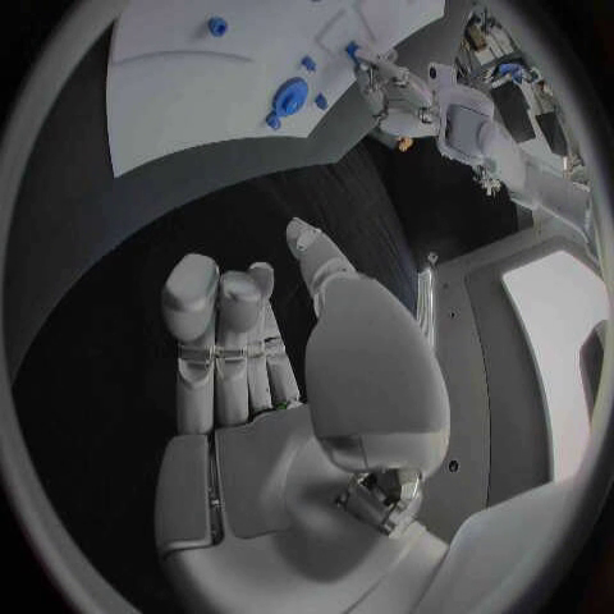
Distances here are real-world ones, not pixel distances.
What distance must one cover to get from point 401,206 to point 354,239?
1.681 meters

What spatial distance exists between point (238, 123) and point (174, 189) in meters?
0.130

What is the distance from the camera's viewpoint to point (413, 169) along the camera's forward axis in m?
2.041

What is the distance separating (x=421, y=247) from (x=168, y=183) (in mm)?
3349

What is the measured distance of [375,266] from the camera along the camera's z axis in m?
1.716

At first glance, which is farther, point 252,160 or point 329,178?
point 329,178

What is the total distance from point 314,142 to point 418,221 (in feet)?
9.340

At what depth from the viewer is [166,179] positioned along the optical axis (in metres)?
0.175

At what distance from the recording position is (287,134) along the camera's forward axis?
292 mm

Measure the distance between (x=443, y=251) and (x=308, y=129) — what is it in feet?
10.573

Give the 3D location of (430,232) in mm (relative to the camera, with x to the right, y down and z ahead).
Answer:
(2175, -1008, 2347)

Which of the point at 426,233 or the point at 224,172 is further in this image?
the point at 426,233

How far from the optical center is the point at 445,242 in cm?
228.5

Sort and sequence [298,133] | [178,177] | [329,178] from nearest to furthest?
[178,177] < [298,133] < [329,178]

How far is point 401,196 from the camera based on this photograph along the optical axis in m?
2.330

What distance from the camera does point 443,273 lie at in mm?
2337

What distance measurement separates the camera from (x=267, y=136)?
0.261 metres

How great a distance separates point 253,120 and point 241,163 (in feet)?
0.316

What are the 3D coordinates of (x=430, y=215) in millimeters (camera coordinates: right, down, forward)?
(2119, -1202, 2235)

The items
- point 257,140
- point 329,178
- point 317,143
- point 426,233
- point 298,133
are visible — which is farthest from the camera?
point 426,233

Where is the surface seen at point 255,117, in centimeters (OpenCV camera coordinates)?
(-7.1, -22.9, 19.4)

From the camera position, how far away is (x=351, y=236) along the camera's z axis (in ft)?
4.790

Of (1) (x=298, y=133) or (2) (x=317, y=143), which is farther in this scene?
(2) (x=317, y=143)
